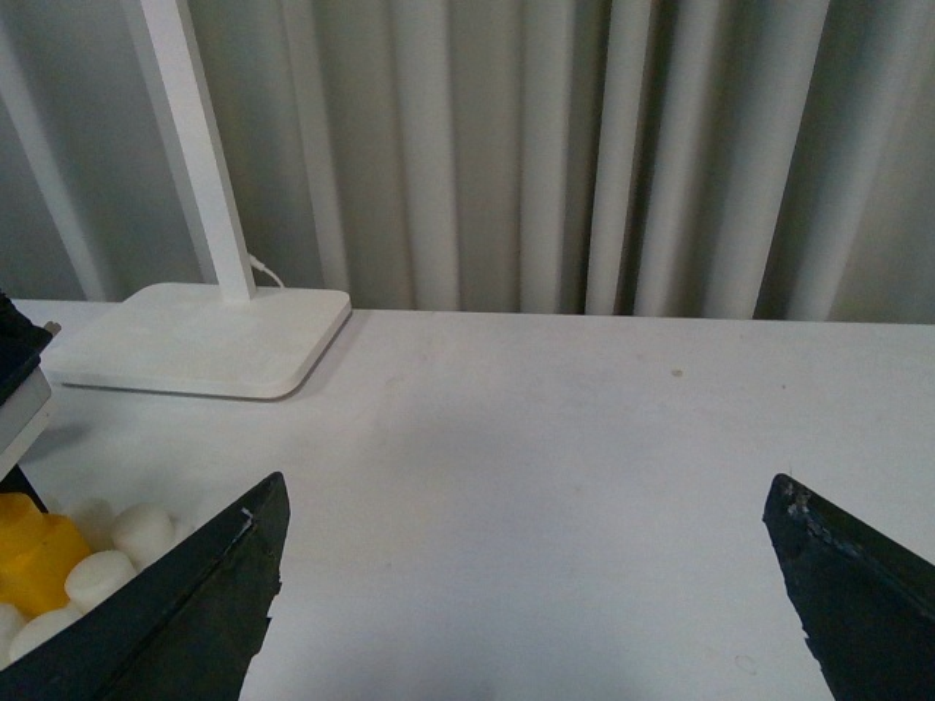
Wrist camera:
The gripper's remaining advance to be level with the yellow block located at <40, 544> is 10.5cm.
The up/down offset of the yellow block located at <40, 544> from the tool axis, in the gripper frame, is 13.1cm down.
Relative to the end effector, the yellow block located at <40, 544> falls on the left.
